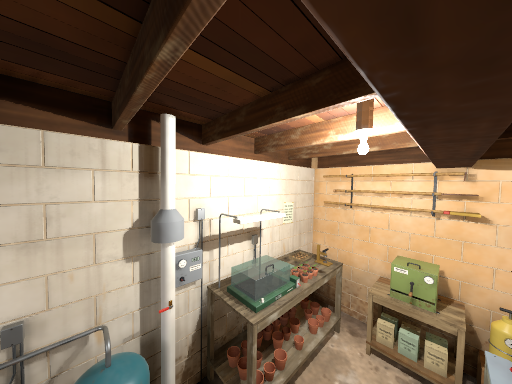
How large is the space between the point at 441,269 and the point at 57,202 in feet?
10.775

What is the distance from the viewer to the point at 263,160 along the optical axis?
225.0 centimetres

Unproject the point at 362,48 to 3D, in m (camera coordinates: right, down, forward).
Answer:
(0.157, -0.212, 0.274)

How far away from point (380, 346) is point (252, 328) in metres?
1.649

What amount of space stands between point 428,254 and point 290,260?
4.884 feet

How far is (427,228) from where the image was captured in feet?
6.618

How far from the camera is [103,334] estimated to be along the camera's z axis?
3.606 feet

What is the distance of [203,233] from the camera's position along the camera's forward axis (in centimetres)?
167.7

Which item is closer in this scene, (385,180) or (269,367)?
(269,367)

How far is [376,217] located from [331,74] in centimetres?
213.8

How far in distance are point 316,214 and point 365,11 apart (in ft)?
9.630

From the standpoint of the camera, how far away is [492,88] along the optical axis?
1.236ft

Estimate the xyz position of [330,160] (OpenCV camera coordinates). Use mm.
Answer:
(1146, -485, 2851)

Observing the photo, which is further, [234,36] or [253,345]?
[253,345]

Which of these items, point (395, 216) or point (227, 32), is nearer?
point (227, 32)

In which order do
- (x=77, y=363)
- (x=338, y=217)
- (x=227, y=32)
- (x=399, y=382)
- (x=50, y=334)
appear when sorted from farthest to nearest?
1. (x=338, y=217)
2. (x=399, y=382)
3. (x=77, y=363)
4. (x=50, y=334)
5. (x=227, y=32)

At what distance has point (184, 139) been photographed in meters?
1.584

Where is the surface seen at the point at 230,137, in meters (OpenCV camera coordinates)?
(-0.194, -0.414, 1.407)

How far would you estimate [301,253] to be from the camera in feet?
8.227

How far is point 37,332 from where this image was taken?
40.01 inches

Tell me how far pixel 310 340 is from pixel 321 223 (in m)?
1.506

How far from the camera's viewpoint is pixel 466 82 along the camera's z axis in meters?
0.357

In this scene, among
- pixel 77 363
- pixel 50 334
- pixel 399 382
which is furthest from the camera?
pixel 399 382
